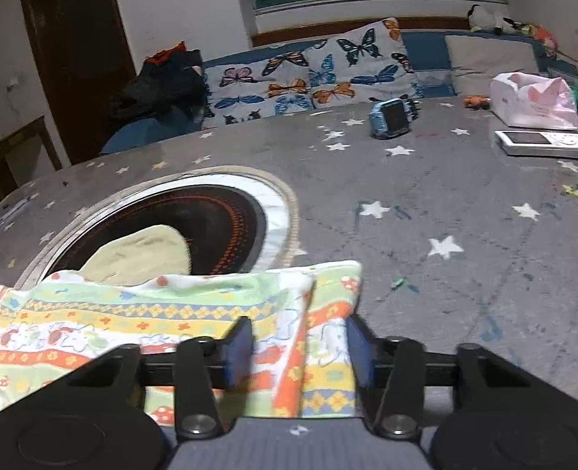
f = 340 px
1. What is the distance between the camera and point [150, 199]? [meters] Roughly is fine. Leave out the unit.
0.37
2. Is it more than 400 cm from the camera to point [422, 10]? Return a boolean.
False
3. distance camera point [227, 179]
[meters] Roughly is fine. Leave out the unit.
0.37
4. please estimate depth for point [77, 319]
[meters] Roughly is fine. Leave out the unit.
0.18
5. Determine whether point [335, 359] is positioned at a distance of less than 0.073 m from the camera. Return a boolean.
False
